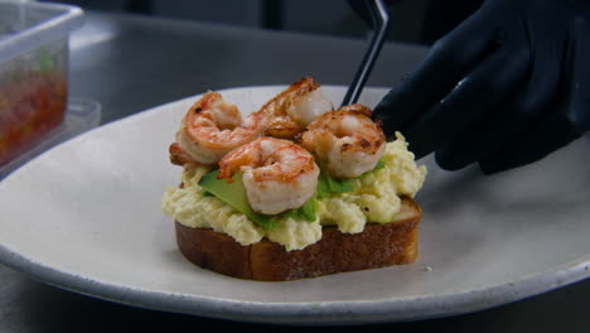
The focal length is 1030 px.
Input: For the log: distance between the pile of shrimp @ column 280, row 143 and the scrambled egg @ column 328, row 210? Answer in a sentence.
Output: From the pile of shrimp @ column 280, row 143 to the scrambled egg @ column 328, row 210 it is 0.039 m.
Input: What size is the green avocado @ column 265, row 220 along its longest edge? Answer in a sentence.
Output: From one end to the other, the green avocado @ column 265, row 220 is roughly 0.085 m.
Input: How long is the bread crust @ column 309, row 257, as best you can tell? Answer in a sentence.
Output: The real-world length of the bread crust @ column 309, row 257 comes to approximately 0.111 m.
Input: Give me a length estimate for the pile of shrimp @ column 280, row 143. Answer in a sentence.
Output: The span of the pile of shrimp @ column 280, row 143 along its longest direction is 0.104 m.
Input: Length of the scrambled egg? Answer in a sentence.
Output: The estimated length of the scrambled egg is 0.122 m.
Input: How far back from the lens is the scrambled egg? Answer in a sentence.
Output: The estimated depth of the scrambled egg from the camera is 0.486 m.
